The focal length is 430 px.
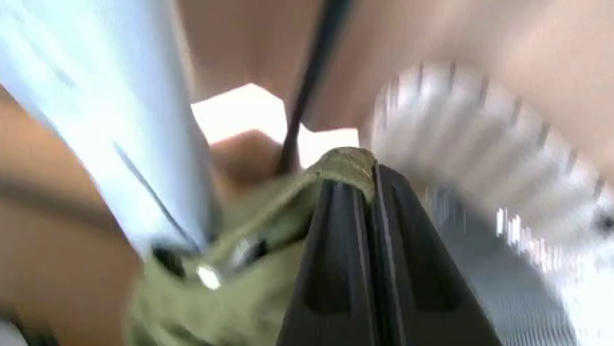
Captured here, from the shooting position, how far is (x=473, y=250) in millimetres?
586

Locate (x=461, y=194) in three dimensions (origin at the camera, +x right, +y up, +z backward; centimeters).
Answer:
(20.7, -2.9, -56.3)

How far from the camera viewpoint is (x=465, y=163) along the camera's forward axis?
1.734 ft

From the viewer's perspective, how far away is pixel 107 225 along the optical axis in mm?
683

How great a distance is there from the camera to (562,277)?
475 millimetres

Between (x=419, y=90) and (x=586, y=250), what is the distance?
0.256 metres

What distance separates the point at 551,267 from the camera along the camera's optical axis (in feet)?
1.602

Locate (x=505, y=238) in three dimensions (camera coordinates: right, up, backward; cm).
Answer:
(26.0, -8.6, -54.4)

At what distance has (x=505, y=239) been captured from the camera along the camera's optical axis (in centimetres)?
54.5

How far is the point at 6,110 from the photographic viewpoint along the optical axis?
713 mm

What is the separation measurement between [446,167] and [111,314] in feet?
1.727

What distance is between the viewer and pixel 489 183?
520 millimetres

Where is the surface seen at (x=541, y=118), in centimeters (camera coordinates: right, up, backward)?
(24.2, 5.6, -43.0)

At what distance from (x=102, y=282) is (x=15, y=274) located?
0.118 meters

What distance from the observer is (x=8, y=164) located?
0.689 metres
